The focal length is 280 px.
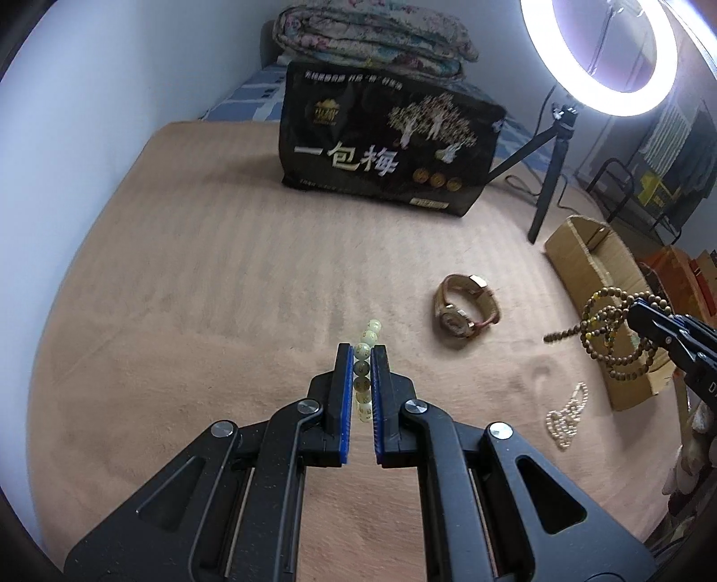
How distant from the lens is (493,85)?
3.809ft

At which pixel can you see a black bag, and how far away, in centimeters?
(386,143), 26.6 centimeters

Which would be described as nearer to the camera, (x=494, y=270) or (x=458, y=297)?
(x=458, y=297)

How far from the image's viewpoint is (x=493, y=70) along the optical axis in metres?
1.080

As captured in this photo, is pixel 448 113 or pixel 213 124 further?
pixel 213 124

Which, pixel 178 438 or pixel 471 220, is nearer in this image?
pixel 178 438

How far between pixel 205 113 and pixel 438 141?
528 mm

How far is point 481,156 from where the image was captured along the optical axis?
26.5 centimetres

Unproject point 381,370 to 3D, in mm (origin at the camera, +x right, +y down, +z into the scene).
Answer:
(8, 33, 101)

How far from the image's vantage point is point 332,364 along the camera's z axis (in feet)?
0.652

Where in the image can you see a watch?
(464, 309)

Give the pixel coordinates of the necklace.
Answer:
[614,327]

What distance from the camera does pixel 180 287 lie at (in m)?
0.208

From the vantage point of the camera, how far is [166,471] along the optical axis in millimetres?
45

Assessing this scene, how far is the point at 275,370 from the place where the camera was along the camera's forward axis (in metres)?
0.188

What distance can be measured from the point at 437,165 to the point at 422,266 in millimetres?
116

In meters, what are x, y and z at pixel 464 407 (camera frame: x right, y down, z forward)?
(0.084, 0.099, 0.193)

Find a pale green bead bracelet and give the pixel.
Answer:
[366,345]

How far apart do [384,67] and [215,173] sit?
847 mm

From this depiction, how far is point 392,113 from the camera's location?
0.796ft

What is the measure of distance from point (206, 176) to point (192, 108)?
0.997 feet
